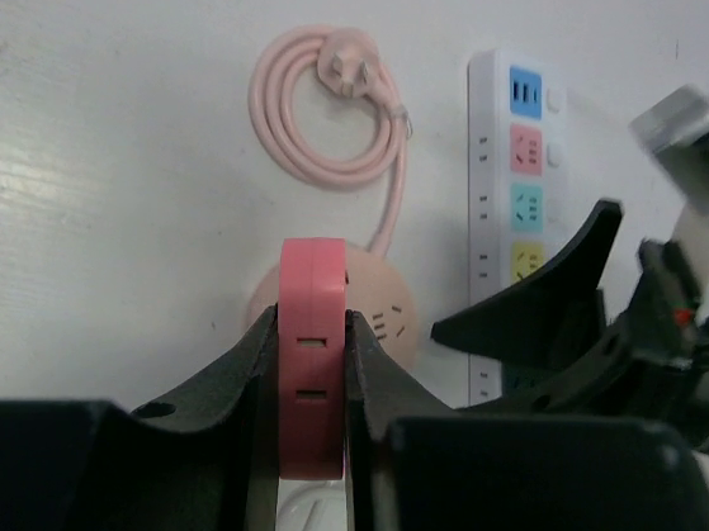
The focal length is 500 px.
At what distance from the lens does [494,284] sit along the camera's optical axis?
1.141ft

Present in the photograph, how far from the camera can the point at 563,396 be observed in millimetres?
169

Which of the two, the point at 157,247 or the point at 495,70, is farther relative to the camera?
the point at 495,70

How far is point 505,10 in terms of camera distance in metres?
0.395

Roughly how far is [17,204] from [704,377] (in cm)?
29.2

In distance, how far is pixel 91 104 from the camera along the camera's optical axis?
237 mm

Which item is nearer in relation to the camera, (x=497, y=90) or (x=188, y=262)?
(x=188, y=262)

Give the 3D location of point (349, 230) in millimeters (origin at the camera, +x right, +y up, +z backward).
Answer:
(-3, 23, -315)

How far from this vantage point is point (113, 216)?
0.242 metres

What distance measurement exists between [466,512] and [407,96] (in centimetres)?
33.9

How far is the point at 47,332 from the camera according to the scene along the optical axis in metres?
0.226

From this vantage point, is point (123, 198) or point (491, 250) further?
point (491, 250)

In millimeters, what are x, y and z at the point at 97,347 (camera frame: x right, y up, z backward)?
(-126, -40, -238)

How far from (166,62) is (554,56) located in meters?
0.329

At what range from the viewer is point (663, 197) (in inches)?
20.42

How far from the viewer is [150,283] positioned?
0.251 meters

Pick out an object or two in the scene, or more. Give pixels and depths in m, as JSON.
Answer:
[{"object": "pink plug", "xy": [312, 271], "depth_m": 0.122}]

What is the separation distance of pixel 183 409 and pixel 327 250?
6.0cm
